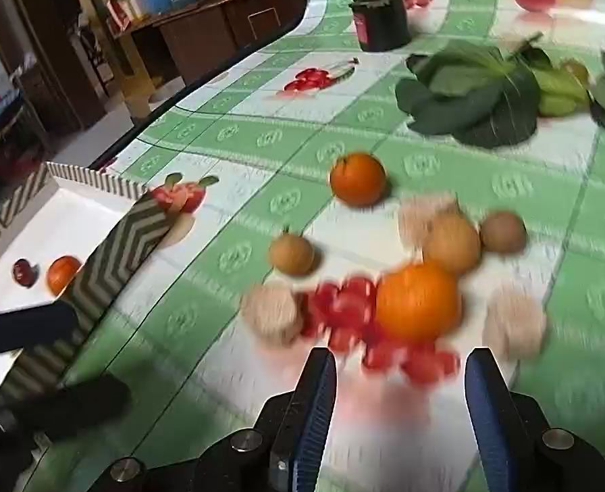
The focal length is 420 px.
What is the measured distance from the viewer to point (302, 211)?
256 millimetres

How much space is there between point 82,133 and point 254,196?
3847 millimetres

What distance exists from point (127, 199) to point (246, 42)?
1314 mm

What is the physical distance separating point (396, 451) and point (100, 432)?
0.159 meters

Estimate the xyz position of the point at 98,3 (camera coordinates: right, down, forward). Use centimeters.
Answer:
(-115.4, -124.8, 174.9)

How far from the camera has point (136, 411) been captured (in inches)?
7.75

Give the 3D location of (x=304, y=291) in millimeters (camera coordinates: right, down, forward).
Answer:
(1, 23, 211)

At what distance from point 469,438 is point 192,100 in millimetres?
456

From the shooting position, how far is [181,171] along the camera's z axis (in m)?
0.353

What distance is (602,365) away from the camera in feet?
0.424

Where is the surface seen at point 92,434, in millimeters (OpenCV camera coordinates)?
(-123, 100, 195)

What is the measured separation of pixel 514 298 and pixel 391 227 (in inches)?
3.49

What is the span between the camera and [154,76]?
6.535ft

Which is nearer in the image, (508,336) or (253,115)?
(508,336)

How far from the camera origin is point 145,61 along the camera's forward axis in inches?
75.75

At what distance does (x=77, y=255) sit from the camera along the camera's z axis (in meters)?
0.312

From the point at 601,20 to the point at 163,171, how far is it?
456 mm

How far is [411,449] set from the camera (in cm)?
14.0

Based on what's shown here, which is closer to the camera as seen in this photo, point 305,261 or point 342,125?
point 305,261

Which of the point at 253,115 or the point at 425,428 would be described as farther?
the point at 253,115

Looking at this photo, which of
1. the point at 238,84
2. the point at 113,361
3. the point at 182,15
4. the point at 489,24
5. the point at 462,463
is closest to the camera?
the point at 462,463

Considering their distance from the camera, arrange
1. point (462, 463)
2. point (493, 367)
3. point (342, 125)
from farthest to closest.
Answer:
point (342, 125) → point (462, 463) → point (493, 367)

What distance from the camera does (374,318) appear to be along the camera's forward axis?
0.610 ft
